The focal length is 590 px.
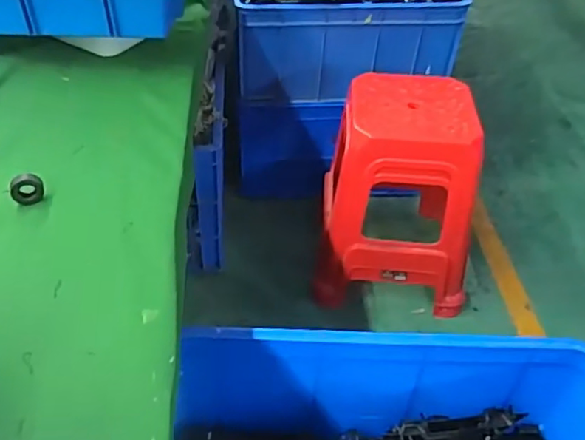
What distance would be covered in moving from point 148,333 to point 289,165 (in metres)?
1.16

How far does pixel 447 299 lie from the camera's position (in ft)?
4.77

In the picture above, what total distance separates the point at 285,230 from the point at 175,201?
1.08 m

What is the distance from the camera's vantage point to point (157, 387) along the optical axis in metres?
0.51

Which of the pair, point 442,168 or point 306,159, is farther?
point 306,159

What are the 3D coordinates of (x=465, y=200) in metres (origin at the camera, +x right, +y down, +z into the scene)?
(0.361, -0.043, 1.253)

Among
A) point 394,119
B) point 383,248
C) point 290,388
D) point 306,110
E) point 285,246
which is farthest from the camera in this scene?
point 285,246

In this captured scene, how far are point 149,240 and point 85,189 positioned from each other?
124 mm

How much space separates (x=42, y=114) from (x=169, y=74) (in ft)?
0.65

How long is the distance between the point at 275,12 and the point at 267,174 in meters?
0.48

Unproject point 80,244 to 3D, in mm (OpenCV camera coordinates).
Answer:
(-232, 27, 628)

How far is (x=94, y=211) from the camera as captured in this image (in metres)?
0.66

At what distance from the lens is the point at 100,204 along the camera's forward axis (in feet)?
2.20

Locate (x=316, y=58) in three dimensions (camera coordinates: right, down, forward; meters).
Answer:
(0.059, -0.399, 1.434)

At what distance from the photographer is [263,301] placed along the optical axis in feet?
5.77

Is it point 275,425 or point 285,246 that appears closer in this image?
point 275,425

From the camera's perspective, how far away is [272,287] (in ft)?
5.81

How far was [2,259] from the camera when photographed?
0.61 m

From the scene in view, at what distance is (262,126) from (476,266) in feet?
2.19

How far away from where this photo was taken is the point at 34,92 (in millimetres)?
826

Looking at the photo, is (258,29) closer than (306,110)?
Yes

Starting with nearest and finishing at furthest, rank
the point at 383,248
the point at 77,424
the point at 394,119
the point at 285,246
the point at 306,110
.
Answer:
the point at 77,424 → the point at 394,119 → the point at 383,248 → the point at 306,110 → the point at 285,246

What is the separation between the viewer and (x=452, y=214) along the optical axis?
1.31 meters
